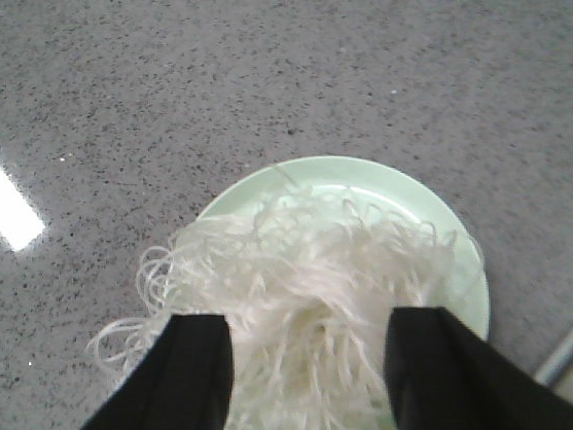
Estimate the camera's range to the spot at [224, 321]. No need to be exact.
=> 11 cm.
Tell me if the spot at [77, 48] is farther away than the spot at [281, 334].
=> yes
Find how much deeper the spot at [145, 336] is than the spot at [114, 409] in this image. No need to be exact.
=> That's about 22 cm.
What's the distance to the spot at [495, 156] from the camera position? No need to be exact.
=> Its depth is about 33 cm.
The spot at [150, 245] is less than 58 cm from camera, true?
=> yes
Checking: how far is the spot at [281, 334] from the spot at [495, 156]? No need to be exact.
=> Just about 19 cm.
